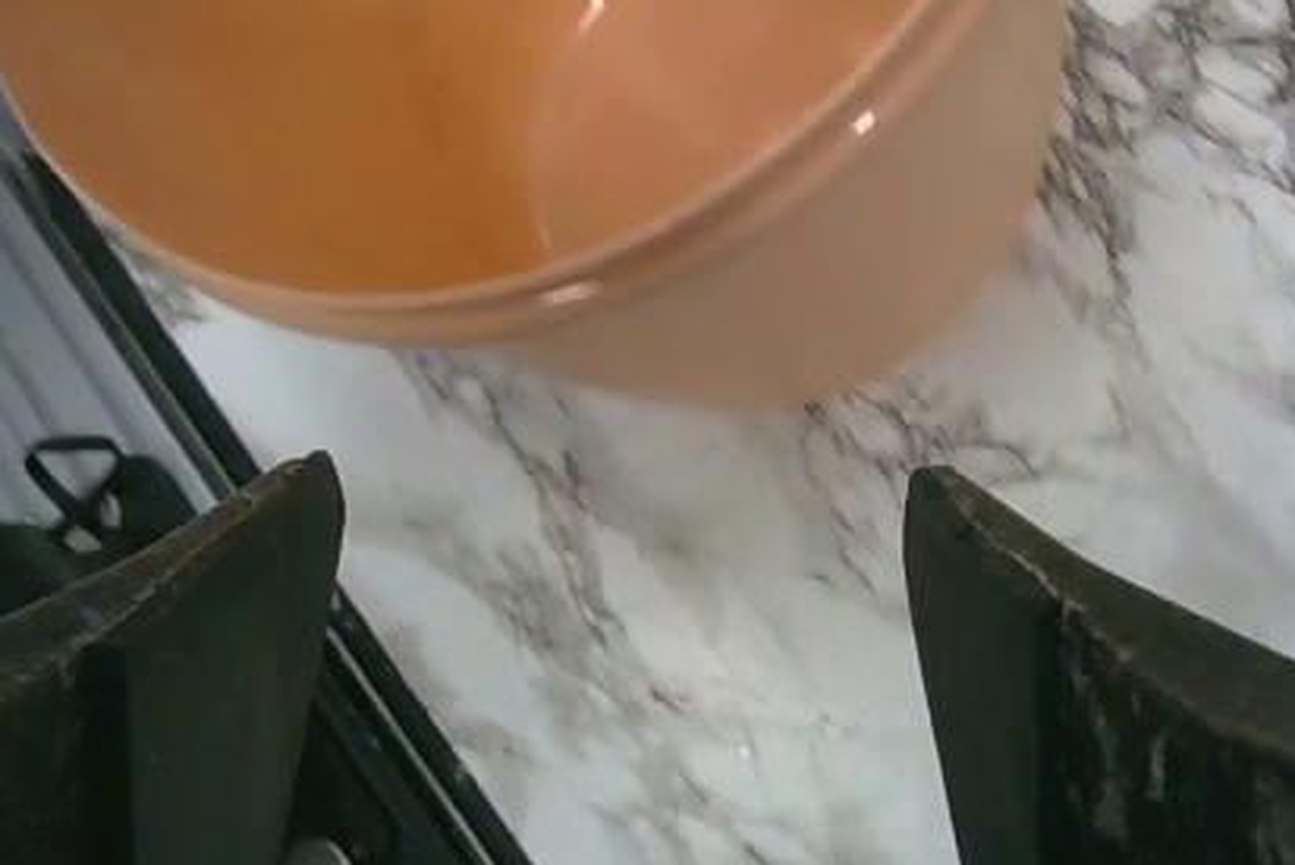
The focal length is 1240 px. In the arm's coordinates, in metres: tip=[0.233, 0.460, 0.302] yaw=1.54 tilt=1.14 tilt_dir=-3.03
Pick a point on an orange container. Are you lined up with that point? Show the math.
Orange container: at (573, 1)
Where the gripper would land if lowered straight down: (921, 591)
Error right in the picture ≈ -0.117 m
Error up in the picture ≈ 0.230 m
Picture right, in the arm's axes = (cos(yaw), sin(yaw)) = (cos(1.54), sin(1.54)) = (0.031, 1.000)
Picture up, in the arm's axes = (-sin(yaw), cos(yaw)) = (-1.000, 0.031)
Move = error right × picture right + error up × picture up = -0.117 × (0.031, 1.000) + 0.230 × (-1.000, 0.031) = (-0.234, -0.110) m
Target = tip + move = (0.233, 0.460) + (-0.234, -0.110) = (-0.001, 0.350) m
Distance to move = √((-0.234)² + (-0.110)²) = 0.259 m
Lined up (within 0.02 m)? 0.259 ≥ 0.02, so no
